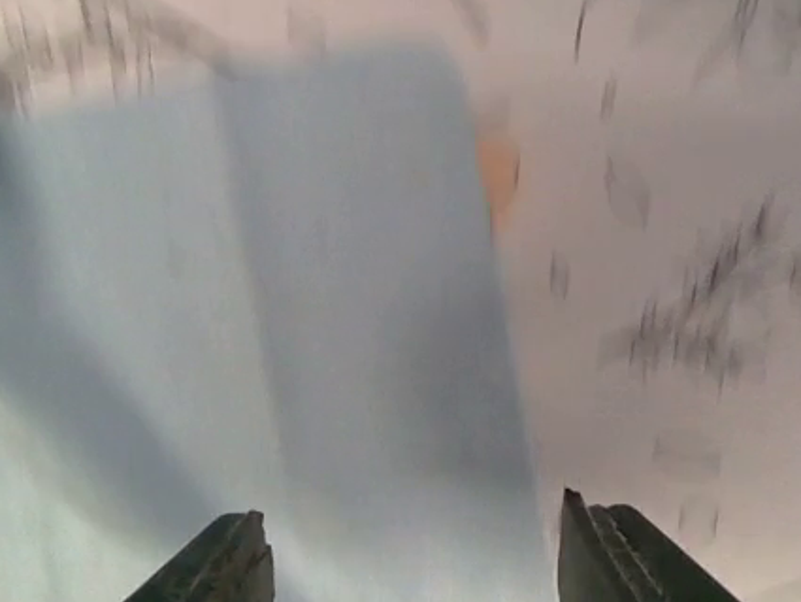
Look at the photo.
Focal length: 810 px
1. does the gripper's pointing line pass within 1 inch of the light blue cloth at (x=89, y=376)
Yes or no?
no
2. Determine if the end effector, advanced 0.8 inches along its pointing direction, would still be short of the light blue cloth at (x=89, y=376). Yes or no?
yes
